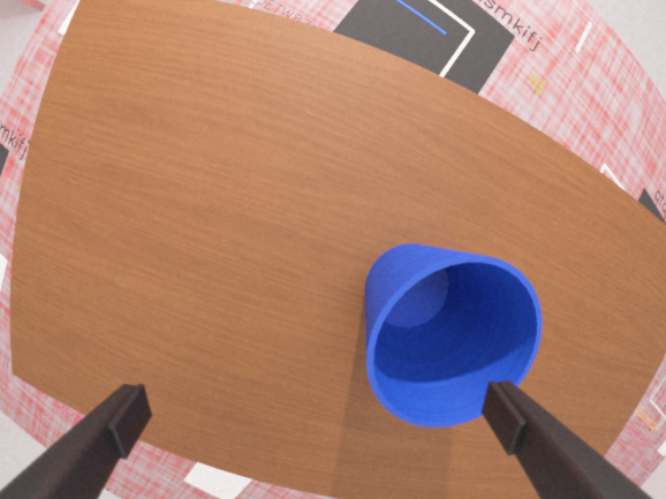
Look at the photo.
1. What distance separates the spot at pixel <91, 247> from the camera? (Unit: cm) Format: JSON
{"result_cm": 22.2}
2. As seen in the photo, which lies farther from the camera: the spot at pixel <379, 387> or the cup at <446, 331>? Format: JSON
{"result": "cup at <446, 331>"}
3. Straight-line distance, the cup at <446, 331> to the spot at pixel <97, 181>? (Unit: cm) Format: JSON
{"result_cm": 25.7}
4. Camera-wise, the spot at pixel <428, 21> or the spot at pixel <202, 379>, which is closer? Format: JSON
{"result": "spot at pixel <428, 21>"}
